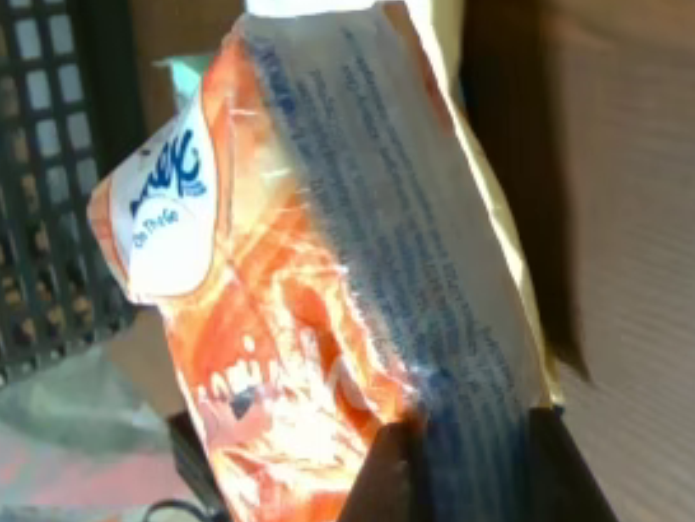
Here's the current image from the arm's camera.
true distance the spot at (403, 367) to the spot at (680, 395) (cm) = 20.4
distance from camera to the spot at (467, 502) (cm) = 9.1
sensor-to-spot at (607, 403) distance (cm) = 29.8
depth order the spot at (148, 485) vs the spot at (403, 367) - farther = spot at (148, 485)
camera-to-spot at (680, 395) distance (cm) = 26.5
the spot at (329, 375) depth from viewpoint (cm) = 10.3
